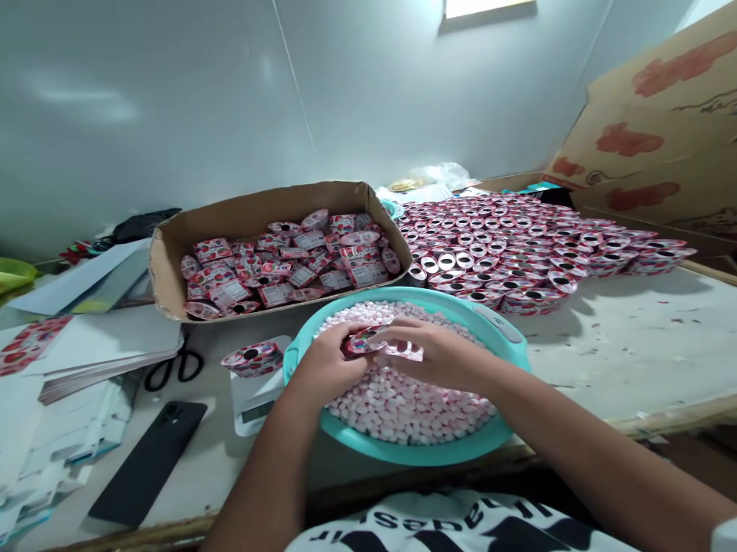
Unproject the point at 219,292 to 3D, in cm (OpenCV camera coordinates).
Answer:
(-35.4, 5.4, 53.0)

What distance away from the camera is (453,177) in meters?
1.043

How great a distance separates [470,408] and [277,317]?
432 millimetres

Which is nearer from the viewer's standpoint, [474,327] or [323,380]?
[323,380]

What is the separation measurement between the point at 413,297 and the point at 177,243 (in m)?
0.578

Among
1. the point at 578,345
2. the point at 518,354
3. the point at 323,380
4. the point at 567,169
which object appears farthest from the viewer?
the point at 567,169

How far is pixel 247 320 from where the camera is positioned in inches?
22.07

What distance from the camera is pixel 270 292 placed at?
556 mm

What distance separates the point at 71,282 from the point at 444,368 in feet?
3.213

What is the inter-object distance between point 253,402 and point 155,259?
43.4 centimetres

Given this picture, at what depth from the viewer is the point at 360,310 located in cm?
44.1

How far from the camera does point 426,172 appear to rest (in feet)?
3.619

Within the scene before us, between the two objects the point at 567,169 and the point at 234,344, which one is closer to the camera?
the point at 234,344

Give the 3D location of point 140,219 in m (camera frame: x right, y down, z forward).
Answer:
(-0.961, -0.319, 0.898)

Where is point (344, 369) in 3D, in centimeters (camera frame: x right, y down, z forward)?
(-2.9, 14.4, 27.9)

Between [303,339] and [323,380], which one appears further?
[303,339]

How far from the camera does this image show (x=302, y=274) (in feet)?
1.976

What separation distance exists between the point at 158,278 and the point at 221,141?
140.3cm

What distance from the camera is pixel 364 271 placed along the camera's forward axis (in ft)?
1.810

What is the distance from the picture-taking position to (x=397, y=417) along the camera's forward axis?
0.284 meters

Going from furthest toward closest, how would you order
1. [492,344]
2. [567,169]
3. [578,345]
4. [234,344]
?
[567,169], [234,344], [578,345], [492,344]

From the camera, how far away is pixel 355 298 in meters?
0.460

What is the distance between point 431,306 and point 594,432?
263 mm
